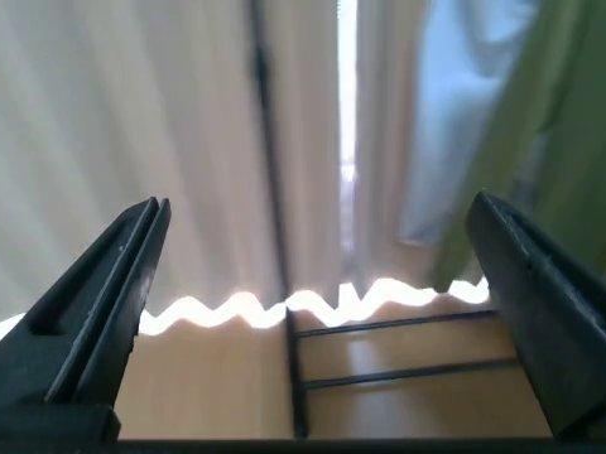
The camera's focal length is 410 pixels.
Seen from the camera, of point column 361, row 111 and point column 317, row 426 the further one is point column 317, row 426.
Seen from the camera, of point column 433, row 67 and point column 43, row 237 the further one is point column 43, row 237.
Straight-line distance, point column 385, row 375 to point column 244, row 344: 43 centimeters.
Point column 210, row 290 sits 124 centimeters from the camera.
